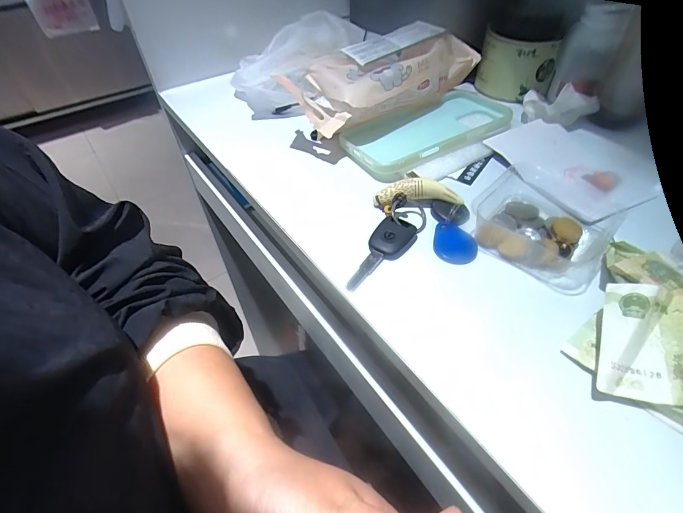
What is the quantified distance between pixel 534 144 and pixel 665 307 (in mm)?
194

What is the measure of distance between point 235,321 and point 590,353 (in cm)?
23.2

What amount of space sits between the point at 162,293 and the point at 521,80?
425 mm

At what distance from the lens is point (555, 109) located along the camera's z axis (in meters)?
0.366

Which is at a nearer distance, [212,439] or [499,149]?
[212,439]

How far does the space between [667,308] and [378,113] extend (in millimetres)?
284

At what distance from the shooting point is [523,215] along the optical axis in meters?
0.286

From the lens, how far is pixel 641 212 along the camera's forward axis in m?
0.291

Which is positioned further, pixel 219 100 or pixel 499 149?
pixel 219 100

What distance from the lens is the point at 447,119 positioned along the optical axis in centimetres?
39.1

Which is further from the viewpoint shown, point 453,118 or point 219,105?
point 219,105

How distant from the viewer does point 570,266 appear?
25.4 centimetres

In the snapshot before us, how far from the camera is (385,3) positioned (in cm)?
45.7

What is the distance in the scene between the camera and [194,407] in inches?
7.95

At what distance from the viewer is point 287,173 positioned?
0.524 meters

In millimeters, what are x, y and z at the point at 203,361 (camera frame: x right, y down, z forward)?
(-85, 64, 226)

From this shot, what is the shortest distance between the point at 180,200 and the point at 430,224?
177.4 centimetres

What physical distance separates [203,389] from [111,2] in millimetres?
1836

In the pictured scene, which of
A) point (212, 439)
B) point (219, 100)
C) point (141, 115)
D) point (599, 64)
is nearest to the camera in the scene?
point (212, 439)

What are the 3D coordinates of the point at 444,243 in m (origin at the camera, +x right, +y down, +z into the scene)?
(0.078, -0.010, 0.280)

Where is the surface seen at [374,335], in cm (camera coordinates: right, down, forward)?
(2.1, 5.0, 23.5)

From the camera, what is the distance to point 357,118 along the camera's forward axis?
365 mm

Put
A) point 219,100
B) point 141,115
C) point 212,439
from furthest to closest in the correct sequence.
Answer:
point 141,115
point 219,100
point 212,439
